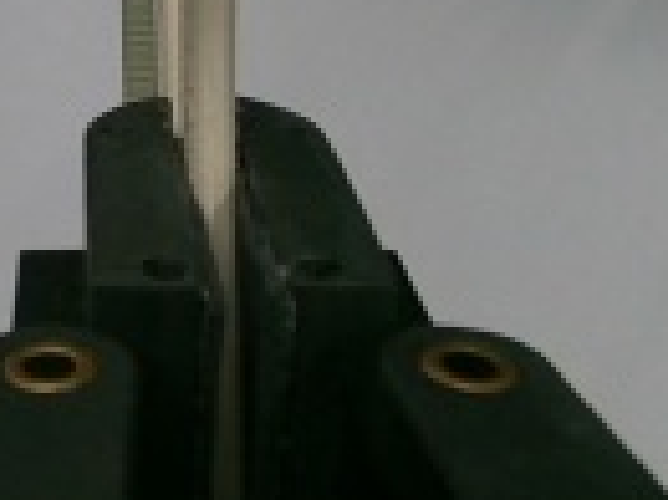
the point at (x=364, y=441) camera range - 0.082 m
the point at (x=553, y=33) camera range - 0.445 m
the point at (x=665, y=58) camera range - 0.443 m
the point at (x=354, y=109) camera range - 0.413 m
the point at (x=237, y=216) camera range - 0.093 m
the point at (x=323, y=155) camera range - 0.099 m
